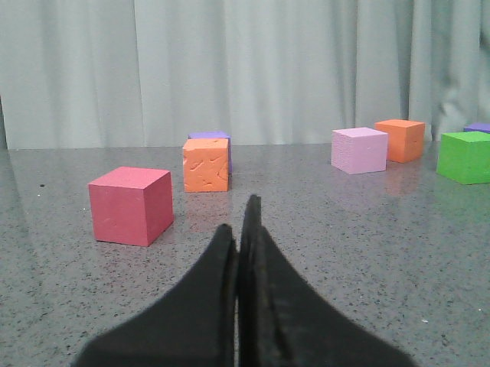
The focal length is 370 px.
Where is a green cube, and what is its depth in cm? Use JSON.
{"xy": [463, 162], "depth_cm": 51.8}
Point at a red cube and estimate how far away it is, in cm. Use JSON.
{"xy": [132, 206], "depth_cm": 35.9}
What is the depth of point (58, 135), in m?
0.796
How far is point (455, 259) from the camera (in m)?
0.333
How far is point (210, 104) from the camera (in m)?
0.778
